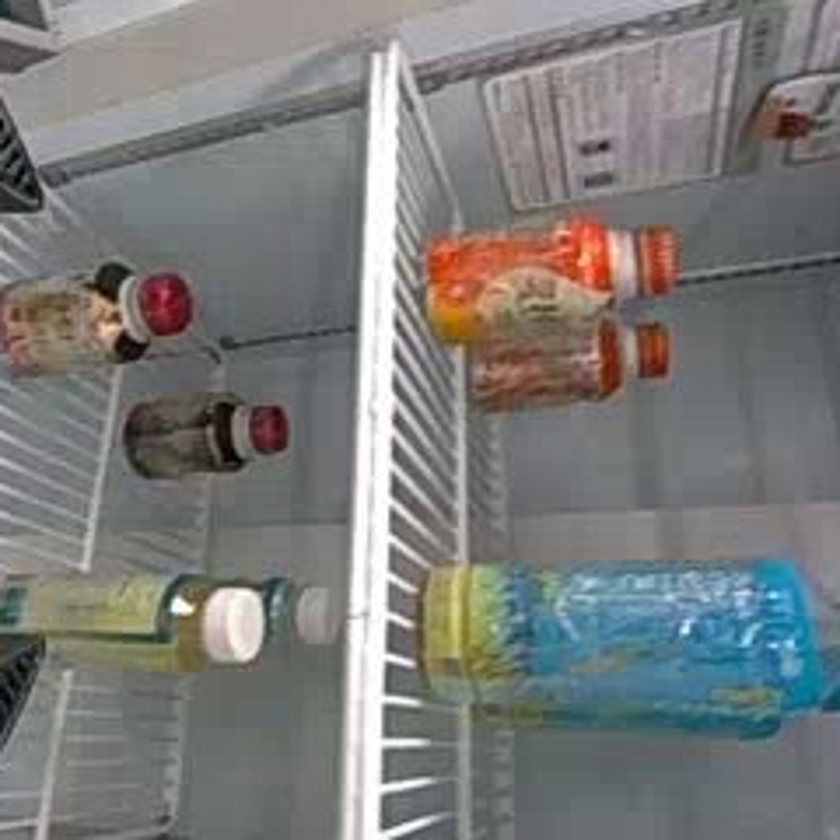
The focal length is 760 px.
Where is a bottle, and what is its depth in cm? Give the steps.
Pixel: (148, 621)
Opposite edges: (119, 575), (119, 666)
Apparent span = 666 - 575 = 91 px
Real span ≈ 5.0 cm
Depth = focal length × real span / apparent span = 760 × 5.0 / 91 = 41.8 cm
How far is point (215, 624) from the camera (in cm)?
40.8
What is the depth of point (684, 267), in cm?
62.2
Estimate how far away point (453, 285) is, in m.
0.412
